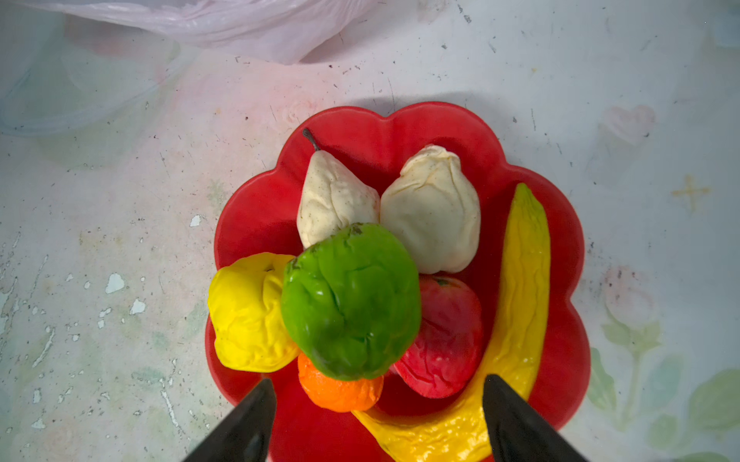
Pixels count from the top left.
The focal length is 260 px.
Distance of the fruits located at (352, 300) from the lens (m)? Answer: 0.113 m
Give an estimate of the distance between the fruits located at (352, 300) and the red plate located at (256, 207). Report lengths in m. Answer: 0.130 m
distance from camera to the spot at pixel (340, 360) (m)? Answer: 0.113 m
